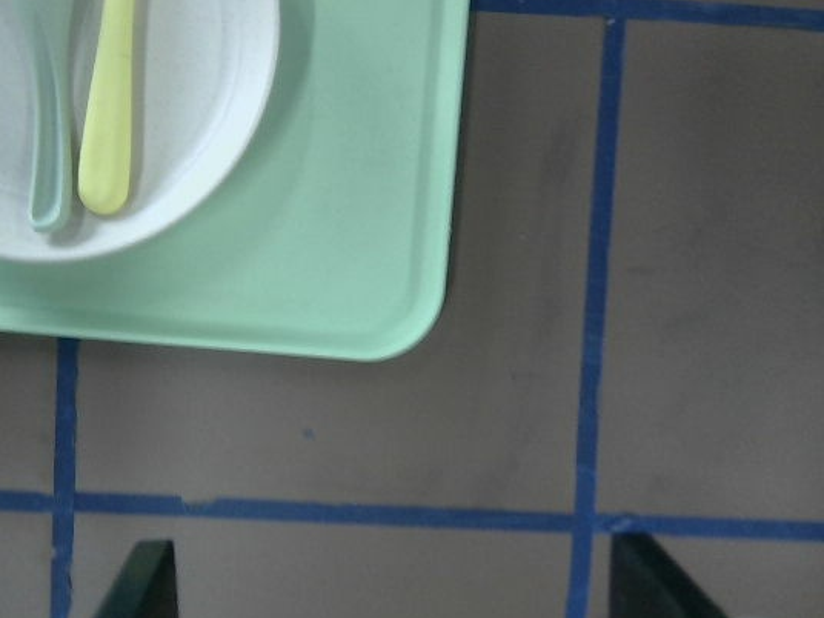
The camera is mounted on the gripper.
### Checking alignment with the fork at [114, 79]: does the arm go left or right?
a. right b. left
b. left

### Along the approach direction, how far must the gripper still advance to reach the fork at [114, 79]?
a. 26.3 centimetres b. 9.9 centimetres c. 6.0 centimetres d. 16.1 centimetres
d. 16.1 centimetres

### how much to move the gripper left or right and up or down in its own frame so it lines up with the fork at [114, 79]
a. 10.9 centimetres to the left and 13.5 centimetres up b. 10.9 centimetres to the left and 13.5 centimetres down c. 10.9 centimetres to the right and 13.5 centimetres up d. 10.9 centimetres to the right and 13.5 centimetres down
a. 10.9 centimetres to the left and 13.5 centimetres up

